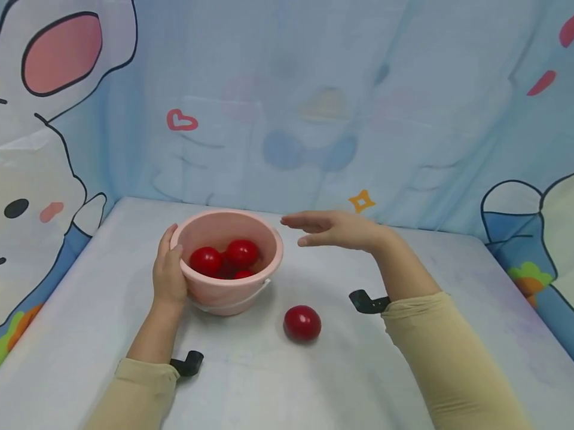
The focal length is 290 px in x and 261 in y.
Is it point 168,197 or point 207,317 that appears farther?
point 168,197

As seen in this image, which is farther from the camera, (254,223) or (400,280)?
(254,223)

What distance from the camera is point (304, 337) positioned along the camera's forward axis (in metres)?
0.546

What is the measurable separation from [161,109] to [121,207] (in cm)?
32.3

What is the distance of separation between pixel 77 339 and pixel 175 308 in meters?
0.209

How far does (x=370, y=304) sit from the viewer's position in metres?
0.467

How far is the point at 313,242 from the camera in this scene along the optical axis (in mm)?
472

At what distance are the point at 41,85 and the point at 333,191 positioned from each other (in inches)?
25.46

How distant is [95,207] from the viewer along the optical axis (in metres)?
0.630

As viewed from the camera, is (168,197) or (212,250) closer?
(212,250)

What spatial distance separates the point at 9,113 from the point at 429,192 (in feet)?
2.752

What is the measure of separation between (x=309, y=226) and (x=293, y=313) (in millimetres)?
182

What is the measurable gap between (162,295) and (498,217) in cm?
88.2

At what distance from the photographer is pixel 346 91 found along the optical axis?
1.906ft

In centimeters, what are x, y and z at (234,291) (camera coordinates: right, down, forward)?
(-8.7, 14.2, 48.3)

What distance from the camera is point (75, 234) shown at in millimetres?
568

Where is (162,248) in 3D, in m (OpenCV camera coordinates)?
(-0.207, 0.063, 0.466)

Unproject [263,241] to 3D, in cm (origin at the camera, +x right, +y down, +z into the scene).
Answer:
(-5.0, 6.3, 62.2)

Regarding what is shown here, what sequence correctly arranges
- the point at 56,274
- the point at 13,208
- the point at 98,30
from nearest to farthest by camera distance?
the point at 13,208 < the point at 98,30 < the point at 56,274

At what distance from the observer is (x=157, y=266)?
44.5 centimetres

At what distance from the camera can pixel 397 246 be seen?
43.4cm

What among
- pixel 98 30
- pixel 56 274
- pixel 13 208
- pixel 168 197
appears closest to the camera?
pixel 13 208

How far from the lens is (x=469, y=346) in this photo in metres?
0.354
